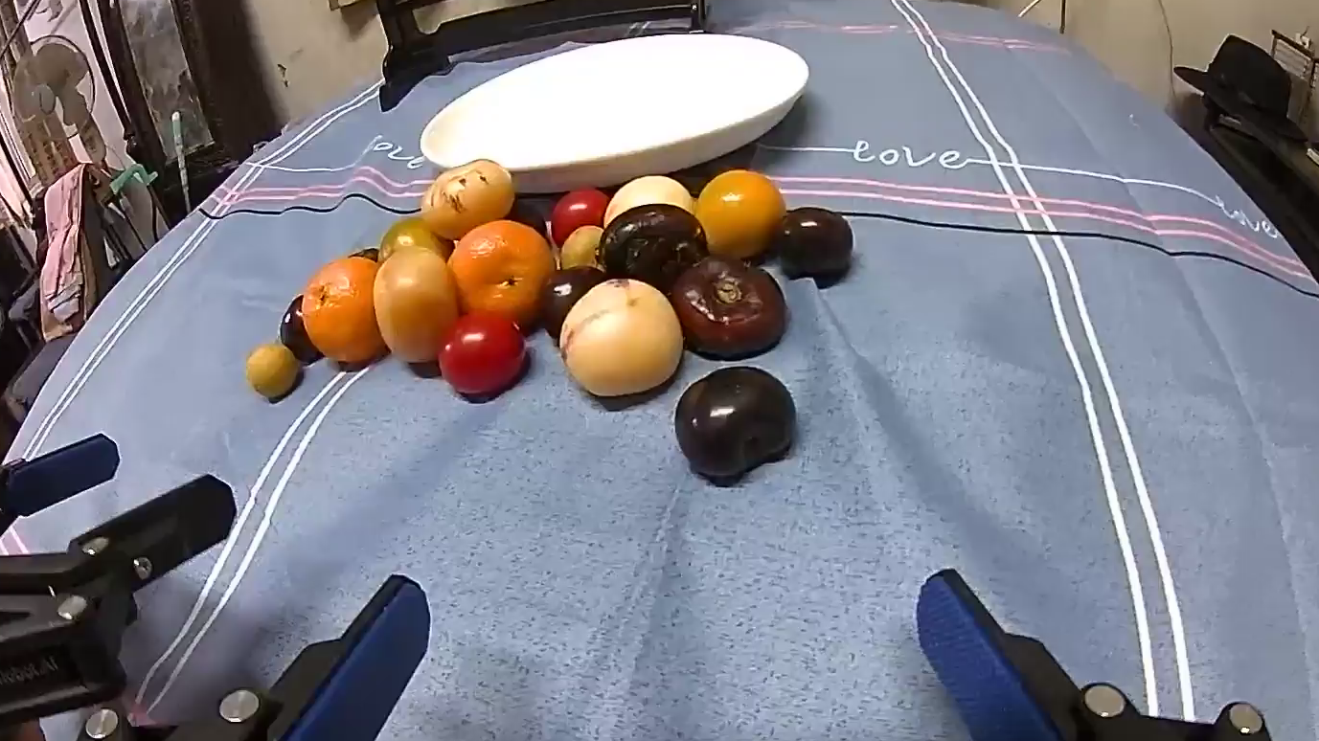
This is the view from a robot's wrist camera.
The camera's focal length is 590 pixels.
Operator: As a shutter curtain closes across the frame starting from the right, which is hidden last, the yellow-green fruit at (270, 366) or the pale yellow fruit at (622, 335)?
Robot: the yellow-green fruit
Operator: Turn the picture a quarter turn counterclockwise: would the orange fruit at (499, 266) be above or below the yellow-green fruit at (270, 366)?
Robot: above
